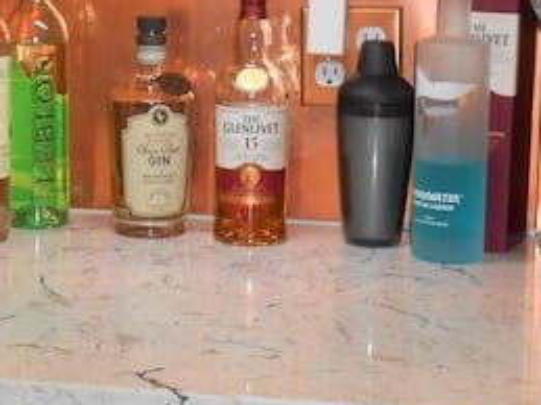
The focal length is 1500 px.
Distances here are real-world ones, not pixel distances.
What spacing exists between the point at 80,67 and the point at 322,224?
0.36m

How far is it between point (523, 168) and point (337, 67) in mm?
253

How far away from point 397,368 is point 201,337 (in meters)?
0.19

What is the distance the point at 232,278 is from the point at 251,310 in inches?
4.5

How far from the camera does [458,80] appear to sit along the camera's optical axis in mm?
1643

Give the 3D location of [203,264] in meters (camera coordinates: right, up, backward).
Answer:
(-0.07, -0.07, -1.67)

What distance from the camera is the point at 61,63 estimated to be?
1.78m

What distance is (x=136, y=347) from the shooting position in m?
1.38

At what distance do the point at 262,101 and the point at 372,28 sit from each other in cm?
19

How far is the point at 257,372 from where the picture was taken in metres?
1.33

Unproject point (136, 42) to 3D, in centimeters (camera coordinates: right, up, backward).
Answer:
(-16, 19, -178)

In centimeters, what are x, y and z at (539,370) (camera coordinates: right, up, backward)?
(24, -15, -137)

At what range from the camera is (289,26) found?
1.83 meters

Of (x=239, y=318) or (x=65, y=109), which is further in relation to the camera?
(x=65, y=109)

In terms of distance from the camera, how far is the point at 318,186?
6.13 feet

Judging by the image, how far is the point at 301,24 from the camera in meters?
1.83

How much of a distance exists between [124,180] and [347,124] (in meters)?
0.27

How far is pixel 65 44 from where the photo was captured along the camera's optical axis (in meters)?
1.79

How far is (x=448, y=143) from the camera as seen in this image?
167 cm

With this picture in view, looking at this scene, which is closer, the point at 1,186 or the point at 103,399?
the point at 103,399

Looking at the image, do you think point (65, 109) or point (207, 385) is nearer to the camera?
point (207, 385)
